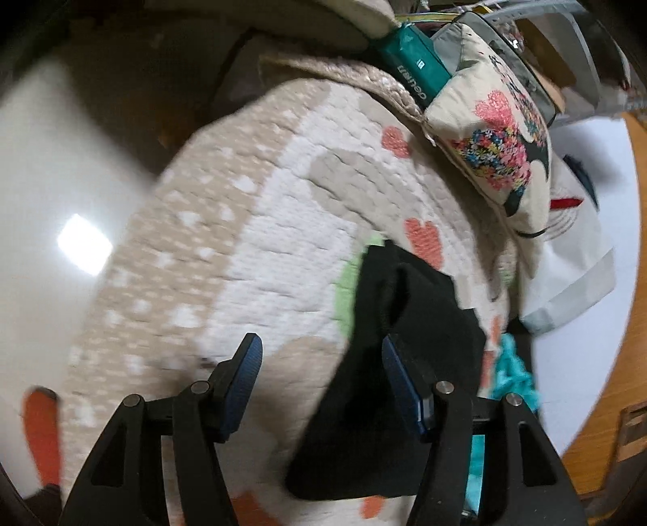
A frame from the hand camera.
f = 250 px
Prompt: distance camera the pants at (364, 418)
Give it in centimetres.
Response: Depth: 13.5 cm.

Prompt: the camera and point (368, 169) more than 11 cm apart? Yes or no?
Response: Yes.

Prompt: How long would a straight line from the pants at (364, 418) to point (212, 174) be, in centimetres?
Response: About 18.7 cm, straight-line.

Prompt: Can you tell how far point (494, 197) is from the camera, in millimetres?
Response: Close to 275 mm.

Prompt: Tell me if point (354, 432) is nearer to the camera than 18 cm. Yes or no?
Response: Yes.

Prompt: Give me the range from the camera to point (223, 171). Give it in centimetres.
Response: Estimated at 15.0 cm.

